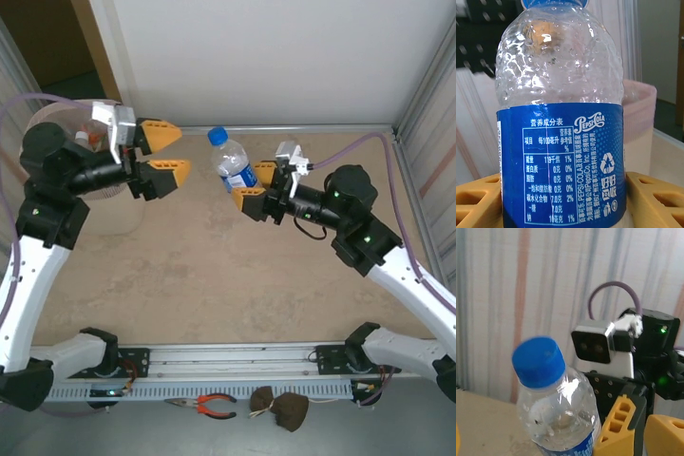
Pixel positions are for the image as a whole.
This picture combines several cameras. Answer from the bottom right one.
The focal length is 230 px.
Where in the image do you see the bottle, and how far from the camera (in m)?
(558, 408), 0.144 m

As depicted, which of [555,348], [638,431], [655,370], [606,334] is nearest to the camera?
[555,348]

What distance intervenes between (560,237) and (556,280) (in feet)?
0.432

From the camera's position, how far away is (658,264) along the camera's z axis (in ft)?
2.301

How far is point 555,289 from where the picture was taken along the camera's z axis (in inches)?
30.44

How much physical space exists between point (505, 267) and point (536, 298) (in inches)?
5.92

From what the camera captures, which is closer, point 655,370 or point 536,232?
point 655,370

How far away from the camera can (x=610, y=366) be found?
0.268 meters

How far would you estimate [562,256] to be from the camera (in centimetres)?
73.6

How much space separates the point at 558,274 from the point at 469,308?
375mm

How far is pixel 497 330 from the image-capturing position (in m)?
0.859

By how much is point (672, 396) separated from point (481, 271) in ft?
2.398

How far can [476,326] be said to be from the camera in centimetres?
86.8

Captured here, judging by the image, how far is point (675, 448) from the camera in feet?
0.249

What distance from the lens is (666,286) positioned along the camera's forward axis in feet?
2.356

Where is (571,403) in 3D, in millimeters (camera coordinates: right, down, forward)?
(1, 40, 150)

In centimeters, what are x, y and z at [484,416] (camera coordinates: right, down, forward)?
(-30.3, 26.6, 78.1)

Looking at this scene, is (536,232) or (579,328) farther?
(536,232)
